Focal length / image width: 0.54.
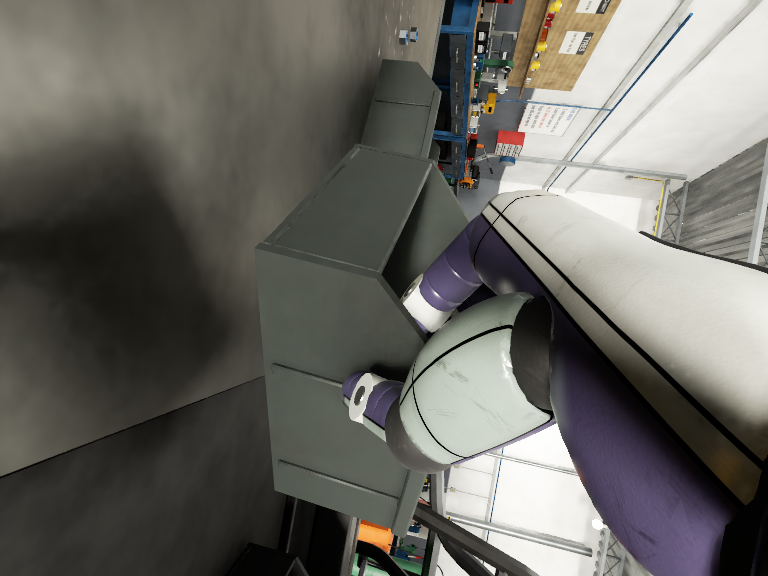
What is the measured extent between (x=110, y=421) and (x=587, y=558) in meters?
10.76

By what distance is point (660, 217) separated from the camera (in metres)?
7.33

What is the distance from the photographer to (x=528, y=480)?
8785mm

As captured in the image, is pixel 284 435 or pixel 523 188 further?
pixel 523 188

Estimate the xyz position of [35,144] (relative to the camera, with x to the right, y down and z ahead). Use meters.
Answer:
(-0.110, -0.045, 0.136)

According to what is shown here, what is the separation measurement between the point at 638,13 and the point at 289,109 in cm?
460.3

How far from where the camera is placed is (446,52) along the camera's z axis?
4.73 m

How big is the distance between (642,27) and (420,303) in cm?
491.0

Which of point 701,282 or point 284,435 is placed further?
point 284,435

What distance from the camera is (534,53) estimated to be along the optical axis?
4175mm

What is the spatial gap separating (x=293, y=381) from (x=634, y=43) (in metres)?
5.12

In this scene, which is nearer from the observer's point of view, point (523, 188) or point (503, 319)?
point (503, 319)

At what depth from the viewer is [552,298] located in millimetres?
79

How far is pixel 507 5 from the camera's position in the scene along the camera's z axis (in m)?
3.84

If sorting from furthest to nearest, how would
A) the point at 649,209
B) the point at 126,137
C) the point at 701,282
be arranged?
the point at 649,209 > the point at 126,137 > the point at 701,282

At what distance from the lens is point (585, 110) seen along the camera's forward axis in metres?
5.48

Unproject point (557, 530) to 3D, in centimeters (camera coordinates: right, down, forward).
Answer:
(350.0, 489.1, 866.4)

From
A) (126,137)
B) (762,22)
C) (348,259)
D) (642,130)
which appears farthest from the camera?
(642,130)

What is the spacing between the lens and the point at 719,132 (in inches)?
214.21

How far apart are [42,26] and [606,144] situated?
7404 mm

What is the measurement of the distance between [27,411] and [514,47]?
5.18 m

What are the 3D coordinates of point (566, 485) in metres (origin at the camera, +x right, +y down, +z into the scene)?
(3.681, 3.984, 8.664)

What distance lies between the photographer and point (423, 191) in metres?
0.24
